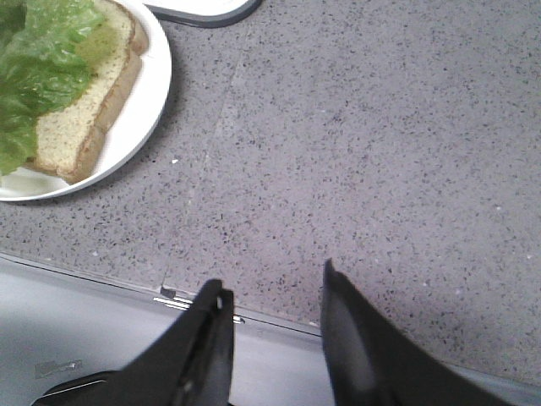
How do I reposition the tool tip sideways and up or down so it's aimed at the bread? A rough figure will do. left: 133 mm, up: 11 mm
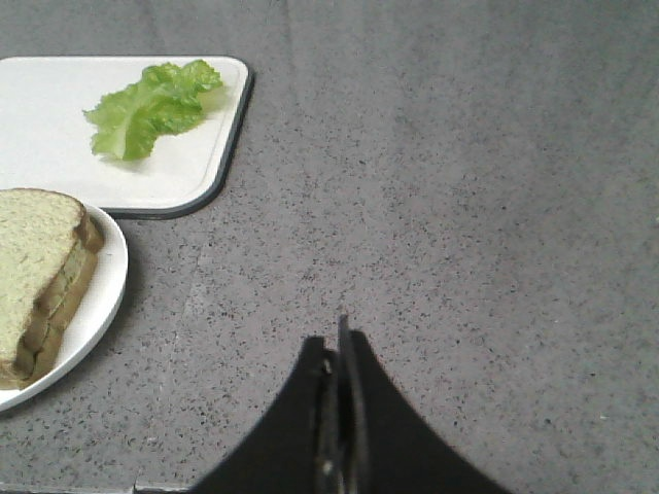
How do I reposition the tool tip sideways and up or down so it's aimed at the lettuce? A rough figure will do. left: 161 mm, up: 17 mm
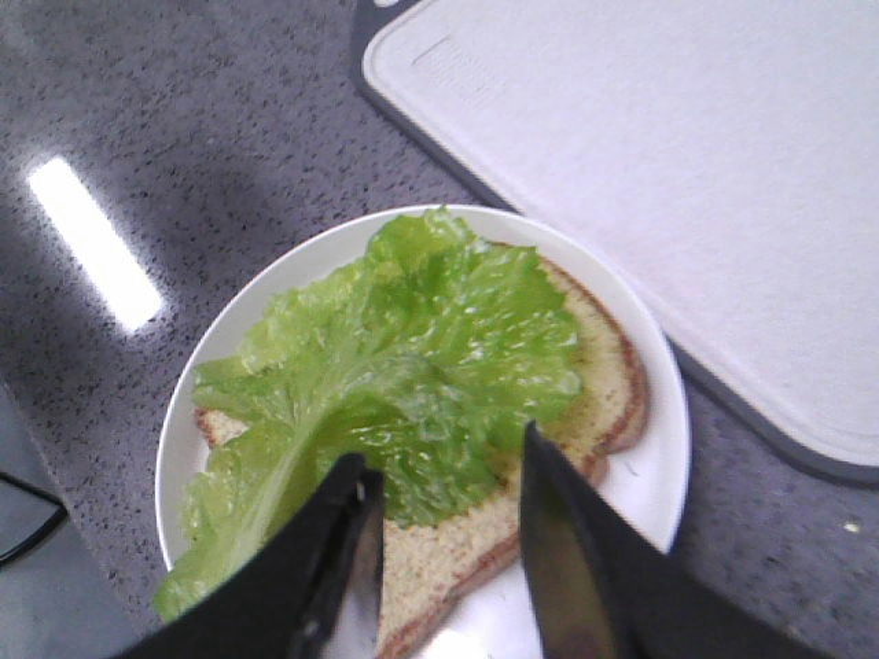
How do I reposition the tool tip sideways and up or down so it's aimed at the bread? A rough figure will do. left: 4 mm, down: 74 mm
